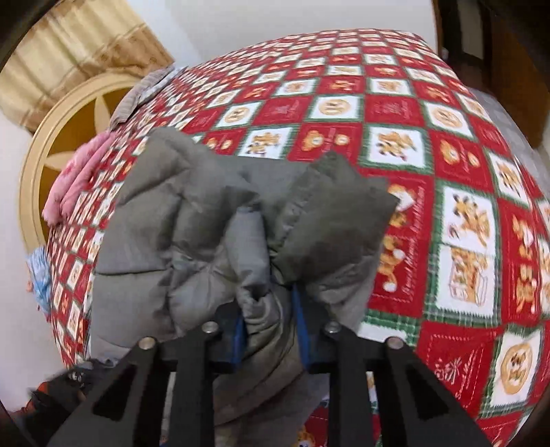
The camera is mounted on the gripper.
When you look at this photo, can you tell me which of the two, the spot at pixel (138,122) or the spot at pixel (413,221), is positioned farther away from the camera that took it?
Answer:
The spot at pixel (138,122).
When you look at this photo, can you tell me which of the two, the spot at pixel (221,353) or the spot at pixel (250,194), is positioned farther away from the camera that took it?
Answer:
The spot at pixel (250,194).
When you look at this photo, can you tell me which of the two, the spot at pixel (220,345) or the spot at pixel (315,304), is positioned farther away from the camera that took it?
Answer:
The spot at pixel (315,304).
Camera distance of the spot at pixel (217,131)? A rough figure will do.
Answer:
36 cm.
